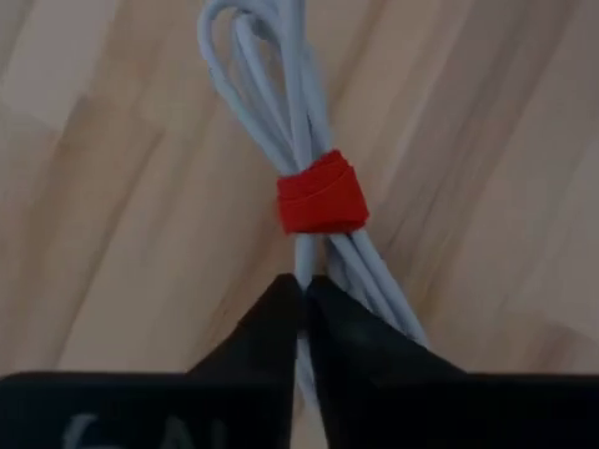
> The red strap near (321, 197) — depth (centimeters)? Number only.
10
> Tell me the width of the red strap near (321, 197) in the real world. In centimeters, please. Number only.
2
